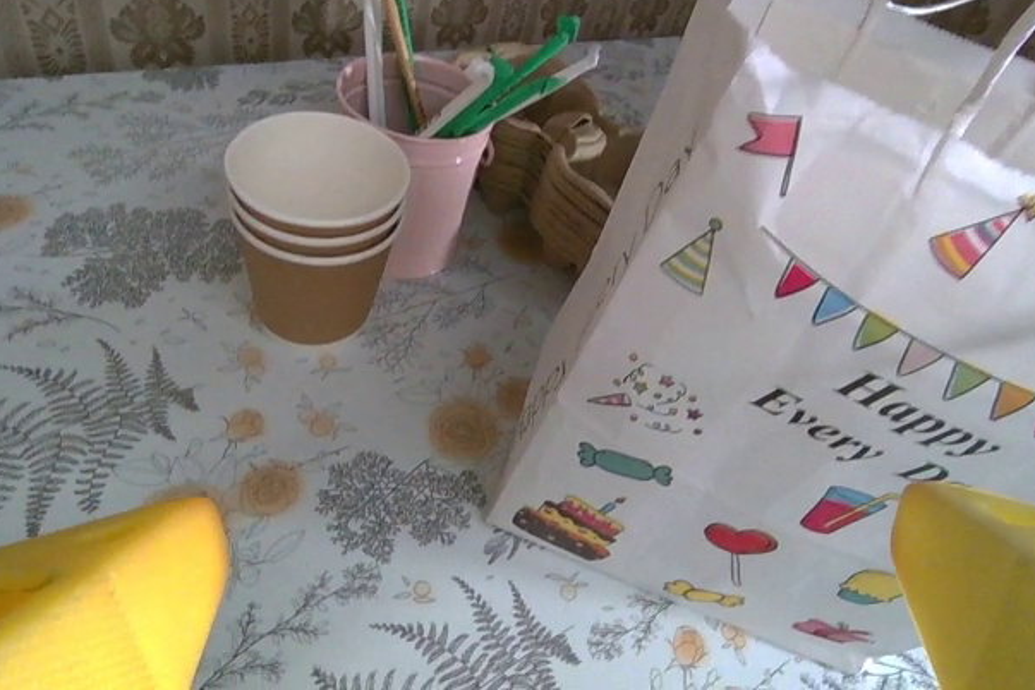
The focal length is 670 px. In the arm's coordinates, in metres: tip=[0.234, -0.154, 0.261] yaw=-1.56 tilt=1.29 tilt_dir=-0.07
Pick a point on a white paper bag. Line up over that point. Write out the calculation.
White paper bag: pixel (848, 364)
Going straight down, the gripper lands: below the picture
Gap right in the picture ≈ 0.109 m
Gap up in the picture ≈ 0.089 m
Picture right, in the arm's axes = (cos(yaw), sin(yaw)) = (cos(-1.56), sin(-1.56)) = (0.011, -1.000)
Picture up, in the arm's axes = (-sin(yaw), cos(yaw)) = (1.000, 0.011)
Move = gap right × picture right + gap up × picture up = 0.109 × (0.011, -1.000) + 0.089 × (1.000, 0.011) = (0.090, -0.108) m
Goal = tip + move = (0.234, -0.154) + (0.090, -0.108) = (0.324, -0.262) m
Length of the move = √(0.090² + (-0.108)²) = 0.141 m
Lined up already (within 0.02 m)? 0.141 ≥ 0.02, so no
